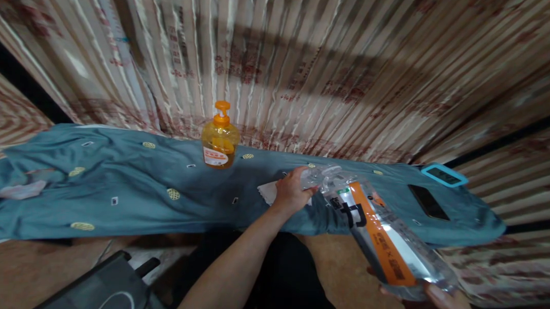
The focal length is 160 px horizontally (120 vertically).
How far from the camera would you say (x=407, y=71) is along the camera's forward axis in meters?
0.82

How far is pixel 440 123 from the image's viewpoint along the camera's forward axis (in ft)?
3.55

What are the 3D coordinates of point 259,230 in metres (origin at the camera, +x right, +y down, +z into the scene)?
(-0.026, 0.163, 0.275)

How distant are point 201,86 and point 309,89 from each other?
578 millimetres

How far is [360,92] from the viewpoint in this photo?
2.845 feet

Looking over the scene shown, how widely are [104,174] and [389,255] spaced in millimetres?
622

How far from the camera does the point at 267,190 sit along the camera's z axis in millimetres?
481

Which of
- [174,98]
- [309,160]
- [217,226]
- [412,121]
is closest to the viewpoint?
[217,226]

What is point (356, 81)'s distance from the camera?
842mm

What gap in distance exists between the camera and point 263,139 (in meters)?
1.10

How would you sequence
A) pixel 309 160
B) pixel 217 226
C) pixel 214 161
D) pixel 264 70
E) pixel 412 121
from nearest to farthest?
pixel 217 226 → pixel 214 161 → pixel 309 160 → pixel 264 70 → pixel 412 121

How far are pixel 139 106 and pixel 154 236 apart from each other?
89.6cm

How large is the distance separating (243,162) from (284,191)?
0.27m

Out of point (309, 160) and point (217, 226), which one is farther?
point (309, 160)

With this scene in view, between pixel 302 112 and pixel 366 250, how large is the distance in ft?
3.12

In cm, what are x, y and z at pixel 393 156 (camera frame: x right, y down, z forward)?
(89.1, 1.5, 127.6)

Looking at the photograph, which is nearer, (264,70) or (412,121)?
(264,70)

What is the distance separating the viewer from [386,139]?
47.56 inches

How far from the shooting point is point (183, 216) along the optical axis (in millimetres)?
377

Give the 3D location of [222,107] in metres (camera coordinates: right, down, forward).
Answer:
(-0.105, -0.124, 0.316)

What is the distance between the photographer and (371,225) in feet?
0.80

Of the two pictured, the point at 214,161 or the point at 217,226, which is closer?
the point at 217,226

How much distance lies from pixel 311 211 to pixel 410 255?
0.890 ft
